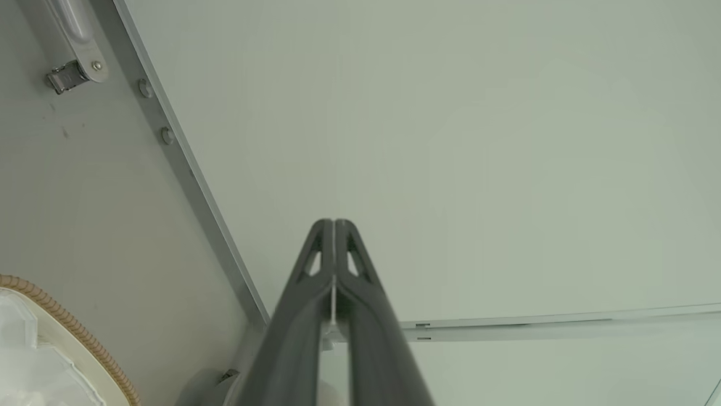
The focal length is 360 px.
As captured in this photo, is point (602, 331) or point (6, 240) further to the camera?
point (602, 331)

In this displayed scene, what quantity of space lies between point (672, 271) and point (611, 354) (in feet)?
0.895

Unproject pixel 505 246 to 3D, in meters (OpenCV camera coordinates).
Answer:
(0.291, 0.088, 0.742)

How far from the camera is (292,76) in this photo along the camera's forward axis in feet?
1.944

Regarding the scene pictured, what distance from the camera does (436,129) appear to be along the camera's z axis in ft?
2.050

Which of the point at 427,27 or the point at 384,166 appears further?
the point at 384,166

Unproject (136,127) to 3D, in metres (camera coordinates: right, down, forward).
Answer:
(-0.430, -0.146, 0.634)

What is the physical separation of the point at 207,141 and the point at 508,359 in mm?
885

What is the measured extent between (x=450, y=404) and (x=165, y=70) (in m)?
1.117

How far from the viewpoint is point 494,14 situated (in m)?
0.526

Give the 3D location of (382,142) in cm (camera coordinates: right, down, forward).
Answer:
(3.9, -10.9, 64.4)

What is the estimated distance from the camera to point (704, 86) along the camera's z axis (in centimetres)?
54.4

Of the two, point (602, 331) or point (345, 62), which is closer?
point (345, 62)

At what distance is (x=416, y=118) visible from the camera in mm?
616

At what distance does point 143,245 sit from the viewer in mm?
619

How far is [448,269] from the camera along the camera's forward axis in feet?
2.575

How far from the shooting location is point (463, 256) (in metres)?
0.762

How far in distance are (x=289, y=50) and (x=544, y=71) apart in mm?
395

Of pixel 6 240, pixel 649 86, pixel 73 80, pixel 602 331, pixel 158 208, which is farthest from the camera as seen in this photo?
pixel 602 331

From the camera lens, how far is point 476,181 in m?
0.669

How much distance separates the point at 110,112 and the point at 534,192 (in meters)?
0.773

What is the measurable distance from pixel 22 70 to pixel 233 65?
0.300 meters

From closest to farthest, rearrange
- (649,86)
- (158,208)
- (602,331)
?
1. (649,86)
2. (158,208)
3. (602,331)
